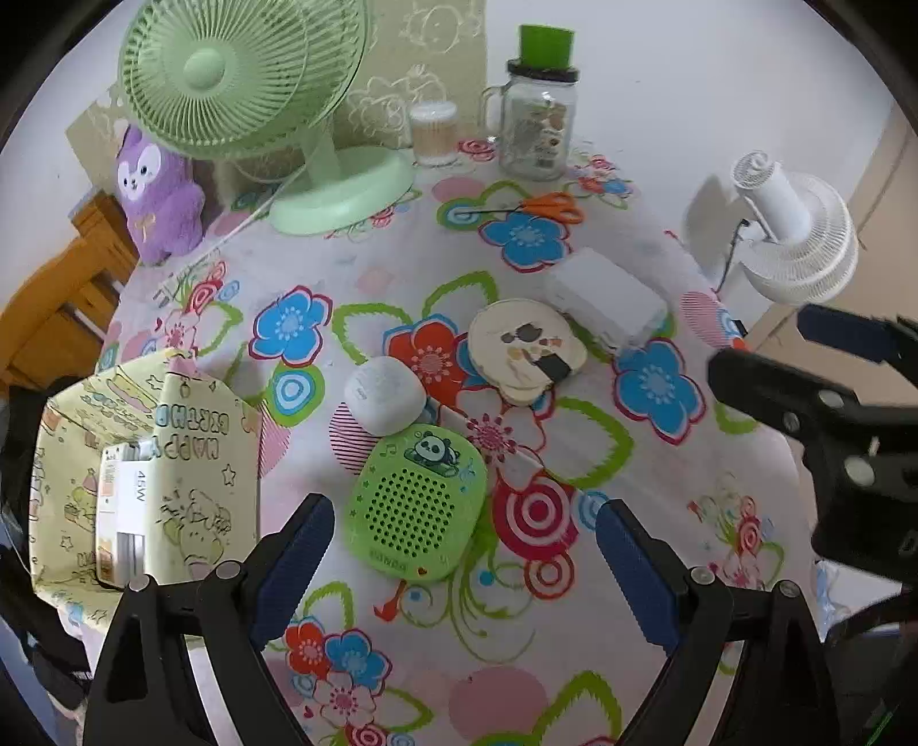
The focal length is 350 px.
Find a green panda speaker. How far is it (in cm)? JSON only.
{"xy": [417, 505], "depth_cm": 19.1}
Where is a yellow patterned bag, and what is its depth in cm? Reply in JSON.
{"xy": [206, 488], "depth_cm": 14.4}
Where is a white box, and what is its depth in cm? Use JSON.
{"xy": [606, 299], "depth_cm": 21.9}
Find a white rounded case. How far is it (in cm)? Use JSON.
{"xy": [383, 395], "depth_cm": 20.4}
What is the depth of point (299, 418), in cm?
22.3
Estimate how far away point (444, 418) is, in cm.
22.1
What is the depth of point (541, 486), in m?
0.201
